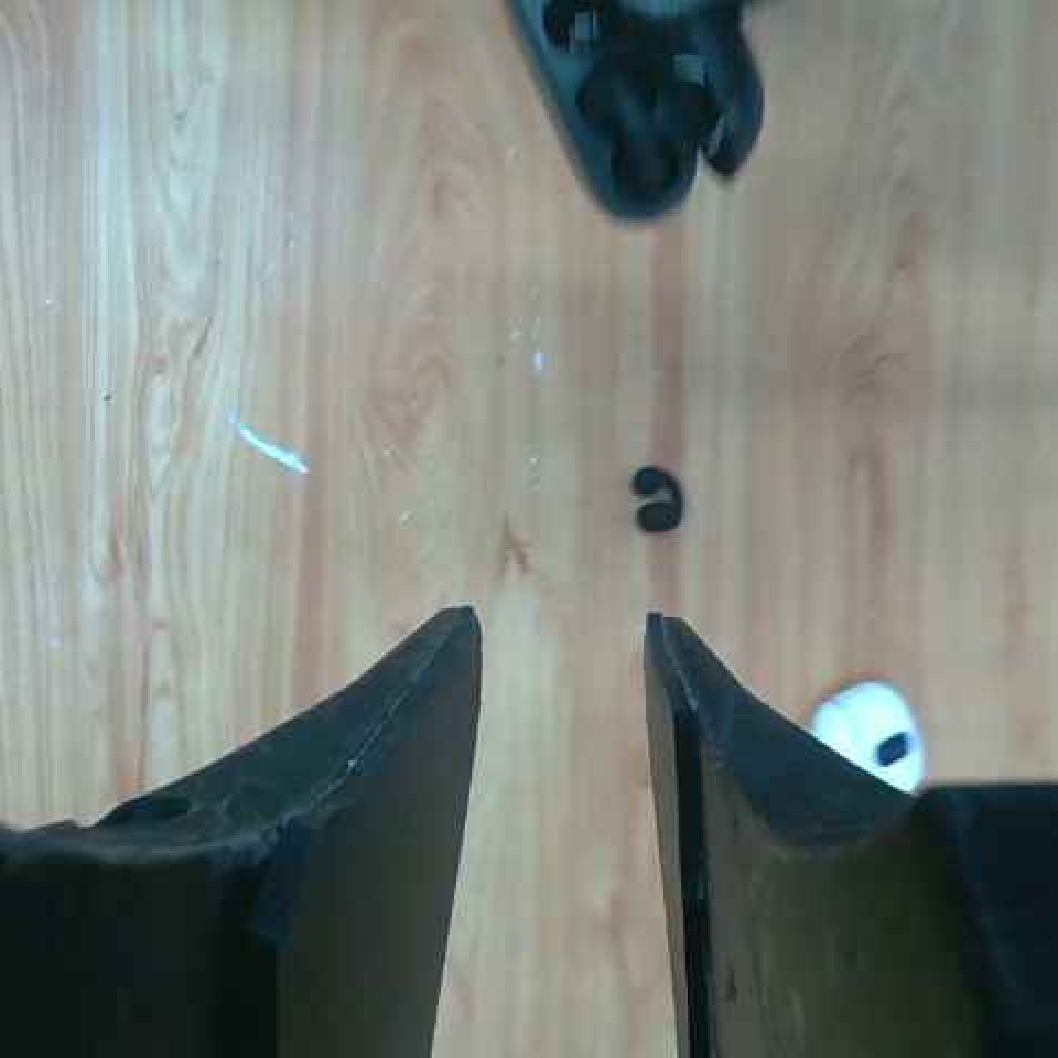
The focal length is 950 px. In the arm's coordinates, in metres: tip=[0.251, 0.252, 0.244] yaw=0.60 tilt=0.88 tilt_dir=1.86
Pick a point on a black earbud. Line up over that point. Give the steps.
Black earbud: pixel (660, 516)
Spot straight below the gripper: (391, 545)
Gap right in the image ~ 0.105 m
Gap up in the image ~ 0.008 m
Image right, in the arm's axes = (cos(yaw), sin(yaw)) = (cos(0.60), sin(0.60)) = (0.825, 0.565)
Image up, in the arm's axes = (-sin(yaw), cos(yaw)) = (-0.565, 0.825)
Move = gap right * image right + gap up * image up = 0.105 * (0.825, 0.565) + 0.008 * (-0.565, 0.825) = (0.082, 0.066) m
Goal = tip + move = (0.251, 0.252) + (0.082, 0.066) = (0.333, 0.318) m
Distance to move = sqrt(0.082**2 + 0.066**2) = 0.105 m
Already lined up (within 0.02 m)? 0.105 >= 0.02, so no
